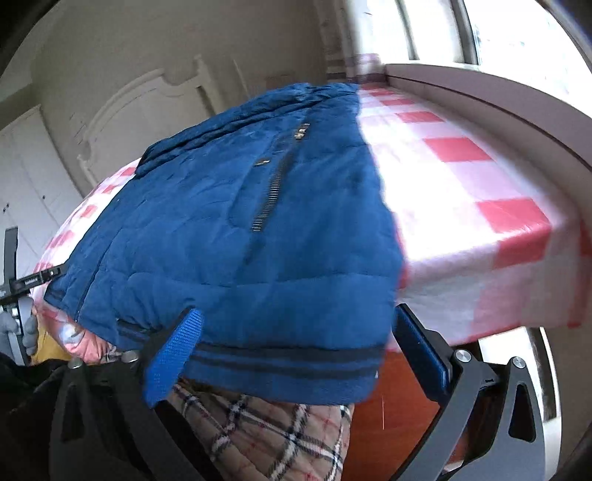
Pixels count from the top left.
**Question:** Of point (288, 434) and point (376, 126), which sits deeper in the scene?
**Answer:** My answer is point (376, 126).

**Question:** quick q: point (276, 405) farther from cam than point (198, 323)?
**Answer:** Yes

**Question:** Distance of the banded hem at pixel (289, 363) from the lens, in millimetres?
**Answer:** Somewhere near 84 millimetres.

**Question:** Checking: how far is point (226, 184) from my camera right now, in millimetres?
**Answer:** Somewhere near 166 millimetres.

**Question:** I want to know how far point (370, 129) is from the camera. I need it in millimetres.
**Answer:** Depth: 223 millimetres.

**Question:** Judging from the image, how far is point (167, 171) from the banded hem at pixel (289, 363), in millimetres?
**Answer:** 331 millimetres or so.

**Question:** What's the camera depth reading for point (167, 171), in millimetres?
**Answer:** Its depth is about 296 millimetres.

